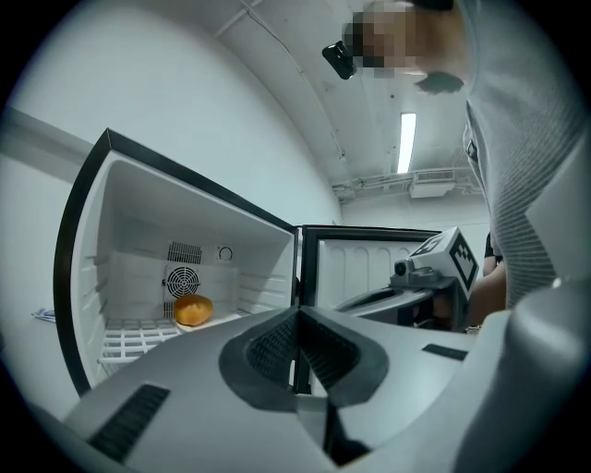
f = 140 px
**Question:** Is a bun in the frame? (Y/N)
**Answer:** Y

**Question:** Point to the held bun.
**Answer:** not in this picture

